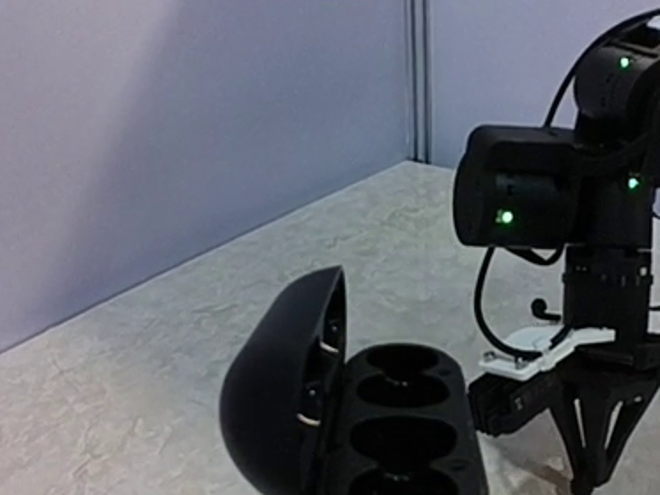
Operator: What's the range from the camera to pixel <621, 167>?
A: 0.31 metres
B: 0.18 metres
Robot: A
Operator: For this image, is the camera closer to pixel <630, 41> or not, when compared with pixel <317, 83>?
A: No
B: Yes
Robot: B
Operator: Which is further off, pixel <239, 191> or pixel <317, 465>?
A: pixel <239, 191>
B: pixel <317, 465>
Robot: A
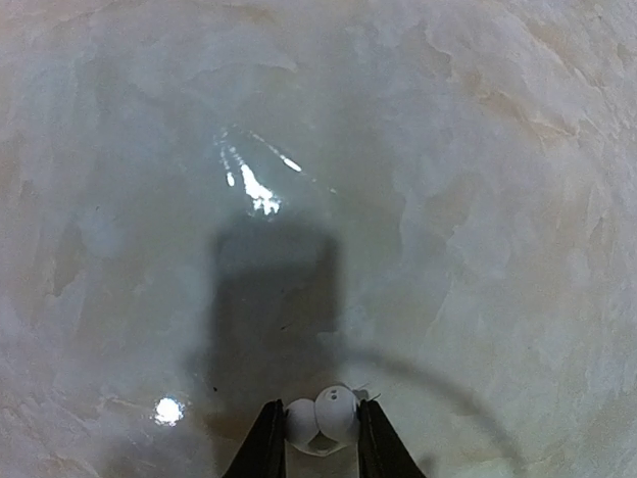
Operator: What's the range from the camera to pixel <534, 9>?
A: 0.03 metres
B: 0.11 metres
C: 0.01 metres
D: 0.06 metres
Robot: B
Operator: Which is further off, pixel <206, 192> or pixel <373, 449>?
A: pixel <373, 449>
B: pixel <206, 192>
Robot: B
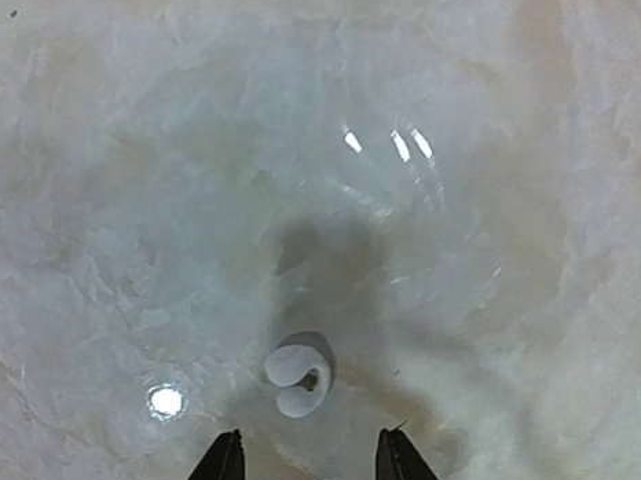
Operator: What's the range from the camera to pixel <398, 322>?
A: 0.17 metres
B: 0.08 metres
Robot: A
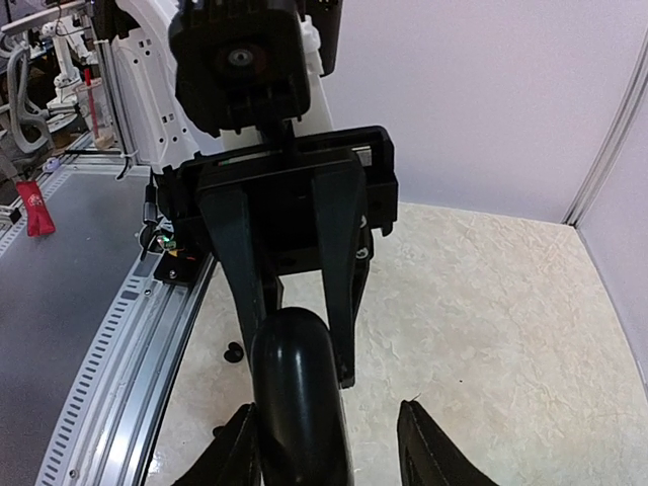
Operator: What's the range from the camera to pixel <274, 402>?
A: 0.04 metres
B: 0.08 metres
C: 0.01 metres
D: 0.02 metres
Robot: B
